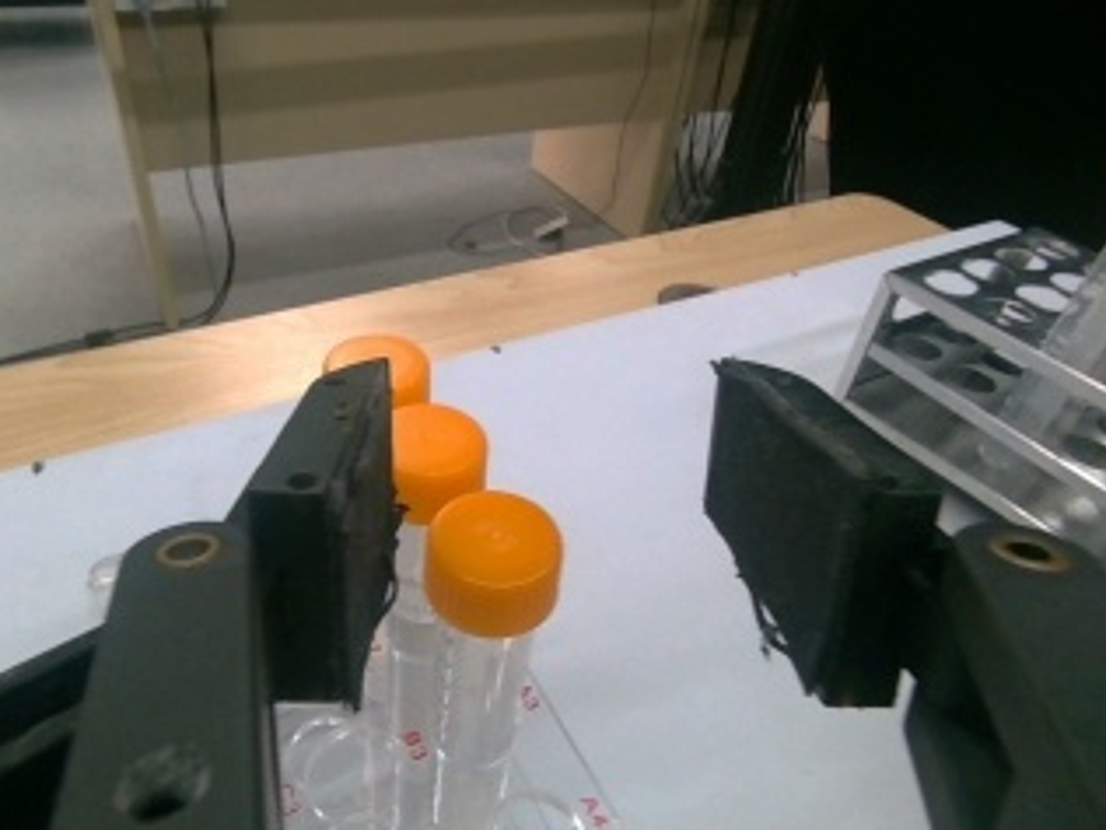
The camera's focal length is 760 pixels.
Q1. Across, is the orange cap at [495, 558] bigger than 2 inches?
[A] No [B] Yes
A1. [A]

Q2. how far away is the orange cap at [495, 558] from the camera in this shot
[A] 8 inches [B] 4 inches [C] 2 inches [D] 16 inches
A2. [B]

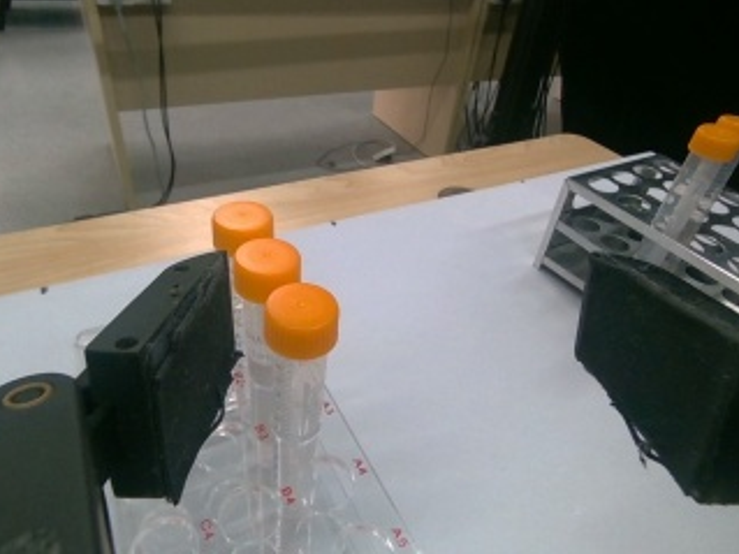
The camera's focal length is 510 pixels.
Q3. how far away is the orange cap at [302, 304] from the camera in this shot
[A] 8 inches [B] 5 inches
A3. [B]

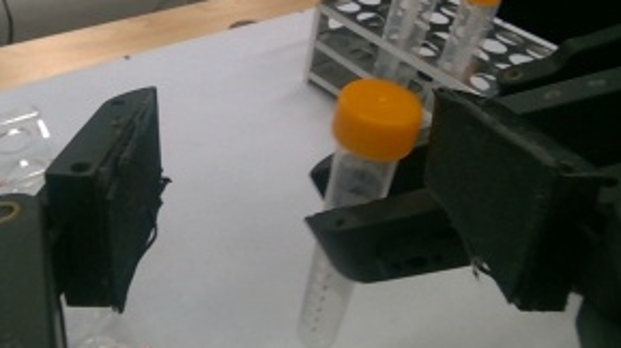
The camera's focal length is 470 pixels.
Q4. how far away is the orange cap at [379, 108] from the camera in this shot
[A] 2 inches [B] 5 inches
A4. [B]

